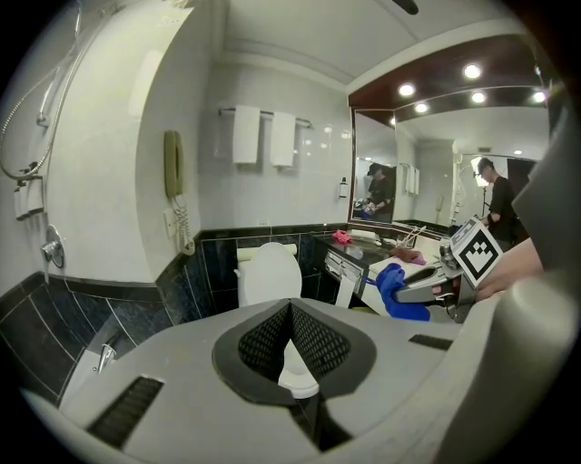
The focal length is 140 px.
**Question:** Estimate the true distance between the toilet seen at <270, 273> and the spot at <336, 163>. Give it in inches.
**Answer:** 37.6 in

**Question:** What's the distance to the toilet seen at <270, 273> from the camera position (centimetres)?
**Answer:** 76.4 cm

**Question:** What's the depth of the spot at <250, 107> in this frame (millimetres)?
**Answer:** 627 mm

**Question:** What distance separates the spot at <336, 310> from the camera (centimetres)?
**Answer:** 8.4 cm

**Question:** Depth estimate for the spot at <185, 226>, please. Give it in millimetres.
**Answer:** 417 mm

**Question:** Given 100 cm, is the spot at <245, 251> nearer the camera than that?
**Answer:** yes

